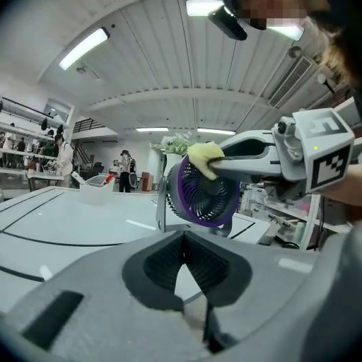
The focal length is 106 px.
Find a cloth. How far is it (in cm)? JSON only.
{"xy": [204, 157], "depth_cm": 16.8}
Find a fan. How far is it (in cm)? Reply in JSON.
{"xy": [204, 196], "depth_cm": 20.0}
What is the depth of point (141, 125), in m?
3.97
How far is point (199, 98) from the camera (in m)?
2.31
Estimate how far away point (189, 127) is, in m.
3.86
